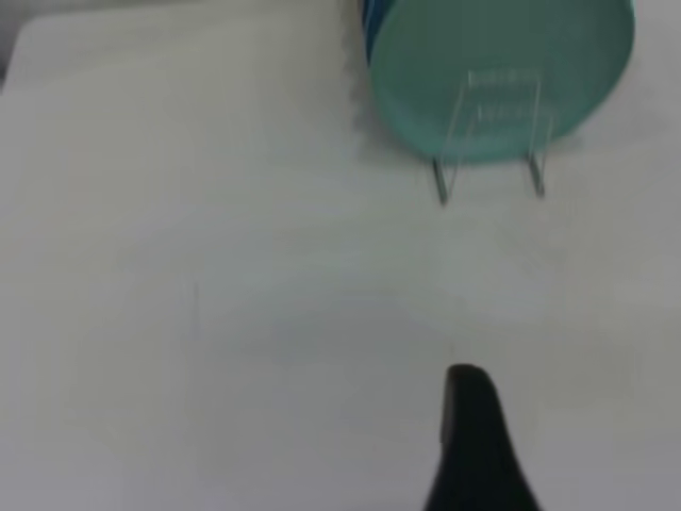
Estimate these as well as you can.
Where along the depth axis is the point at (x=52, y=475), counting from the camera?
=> 18.3 inches
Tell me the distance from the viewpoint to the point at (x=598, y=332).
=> 19.6 inches
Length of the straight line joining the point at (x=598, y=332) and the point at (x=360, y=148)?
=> 10.1 inches
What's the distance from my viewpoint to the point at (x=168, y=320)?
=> 20.4 inches
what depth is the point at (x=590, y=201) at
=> 21.9 inches
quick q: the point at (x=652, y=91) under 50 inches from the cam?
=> yes
